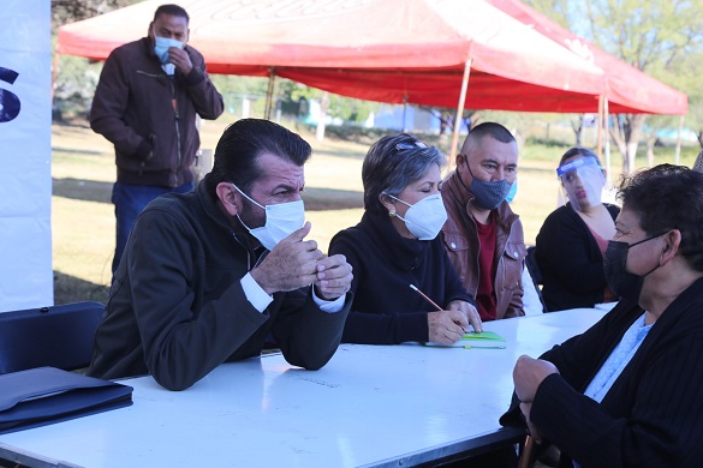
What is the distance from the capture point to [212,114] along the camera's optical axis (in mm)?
6309

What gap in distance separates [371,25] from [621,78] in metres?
2.94

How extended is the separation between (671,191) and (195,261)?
1.29 meters

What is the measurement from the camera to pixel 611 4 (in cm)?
2748

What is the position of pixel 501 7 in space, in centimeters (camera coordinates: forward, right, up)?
(994, 160, 242)

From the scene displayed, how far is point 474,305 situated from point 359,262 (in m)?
0.53

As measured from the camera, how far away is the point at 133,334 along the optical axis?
2.69 m

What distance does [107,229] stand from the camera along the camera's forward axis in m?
12.1

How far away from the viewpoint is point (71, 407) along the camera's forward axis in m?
2.12

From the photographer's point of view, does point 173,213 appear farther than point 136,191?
No

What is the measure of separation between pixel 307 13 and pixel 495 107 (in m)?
4.12

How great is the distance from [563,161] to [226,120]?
33548mm

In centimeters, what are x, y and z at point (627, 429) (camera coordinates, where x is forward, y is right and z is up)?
(198, 59, -42)

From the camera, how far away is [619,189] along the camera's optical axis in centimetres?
234

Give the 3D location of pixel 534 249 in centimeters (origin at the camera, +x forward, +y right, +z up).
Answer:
(523, 103, -8)

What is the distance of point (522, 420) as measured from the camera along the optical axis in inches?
91.0

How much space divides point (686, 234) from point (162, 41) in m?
4.59

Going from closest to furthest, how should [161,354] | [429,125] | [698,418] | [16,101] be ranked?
[698,418]
[161,354]
[16,101]
[429,125]

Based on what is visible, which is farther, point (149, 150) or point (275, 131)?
point (149, 150)

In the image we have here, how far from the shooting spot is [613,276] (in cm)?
231

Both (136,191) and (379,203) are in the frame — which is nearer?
(379,203)

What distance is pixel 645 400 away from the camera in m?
1.97

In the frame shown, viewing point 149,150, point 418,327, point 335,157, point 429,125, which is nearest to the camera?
point 418,327
